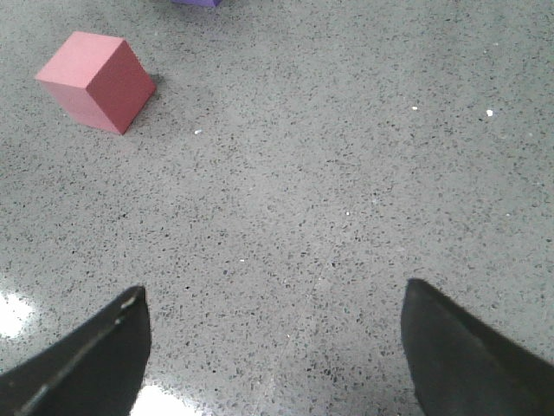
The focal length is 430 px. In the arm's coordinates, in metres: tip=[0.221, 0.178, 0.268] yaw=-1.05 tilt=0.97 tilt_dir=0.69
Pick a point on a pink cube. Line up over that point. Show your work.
Pink cube: pixel (95, 75)
Spot straight below the gripper: (351, 403)
Gap right in the picture ≈ -0.171 m
Gap up in the picture ≈ 0.236 m
Picture right, in the arm's axes = (cos(yaw), sin(yaw)) = (cos(-1.05), sin(-1.05)) = (0.498, -0.867)
Picture up, in the arm's axes = (-sin(yaw), cos(yaw)) = (0.867, 0.498)
Move = gap right × picture right + gap up × picture up = -0.171 × (0.498, -0.867) + 0.236 × (0.867, 0.498) = (0.119, 0.266) m
Goal = tip + move = (0.221, 0.178) + (0.119, 0.266) = (0.340, 0.444) m
Distance to move = √(0.119² + 0.266²) = 0.291 m
Already lined up (within 0.02 m)? 0.291 ≥ 0.02, so no
